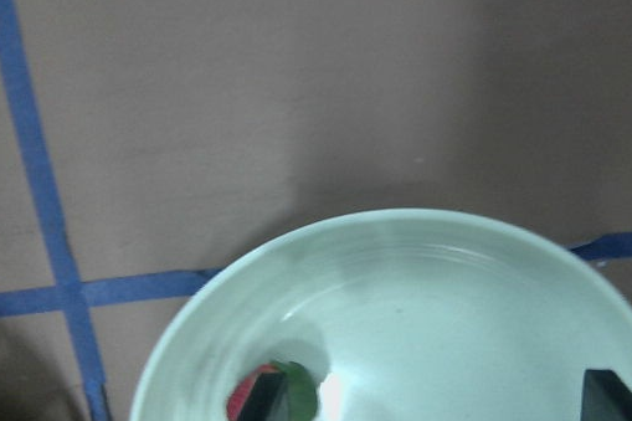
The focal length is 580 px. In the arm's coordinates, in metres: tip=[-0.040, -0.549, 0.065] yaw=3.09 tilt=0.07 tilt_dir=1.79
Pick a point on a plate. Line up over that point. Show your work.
Plate: pixel (448, 330)
Where the gripper would land: (425, 315)
Gap right in the image ≈ 0.008 m
Gap up in the image ≈ -0.007 m
Image right, in the arm's axes = (cos(yaw), sin(yaw)) = (cos(3.09), sin(3.09)) = (-0.999, 0.052)
Image up, in the arm's axes = (-sin(yaw), cos(yaw)) = (-0.052, -0.999)
Move = gap right * image right + gap up * image up = 0.008 * (-0.999, 0.052) + (-0.007) * (-0.052, -0.999) = (-0.008, 0.007) m
Target = tip + move = (-0.040, -0.549) + (-0.008, 0.007) = (-0.048, -0.542) m
Length of the move = sqrt((-0.008)^2 + 0.007^2) = 0.011 m
Lined up to begin with (within 0.02 m)? 0.011 < 0.02, so yes
